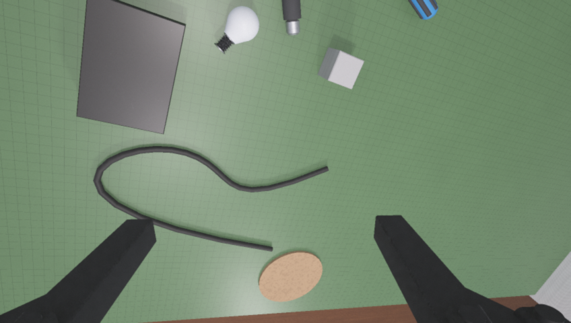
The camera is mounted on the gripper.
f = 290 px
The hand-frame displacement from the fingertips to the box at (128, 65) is 12.2 cm left, 5.0 cm up and 17.1 cm forward.
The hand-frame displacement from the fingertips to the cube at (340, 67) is 6.5 cm right, 4.8 cm up and 22.4 cm forward.
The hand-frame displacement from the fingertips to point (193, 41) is 7.7 cm left, 7.1 cm up and 21.2 cm forward.
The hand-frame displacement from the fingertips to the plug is 1.5 cm right, 9.4 cm up and 21.7 cm forward.
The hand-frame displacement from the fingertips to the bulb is 3.2 cm left, 8.1 cm up and 19.4 cm forward.
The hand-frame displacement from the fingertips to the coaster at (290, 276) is 1.8 cm right, 26.3 cm down and 28.4 cm forward.
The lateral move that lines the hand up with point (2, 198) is 27.1 cm left.
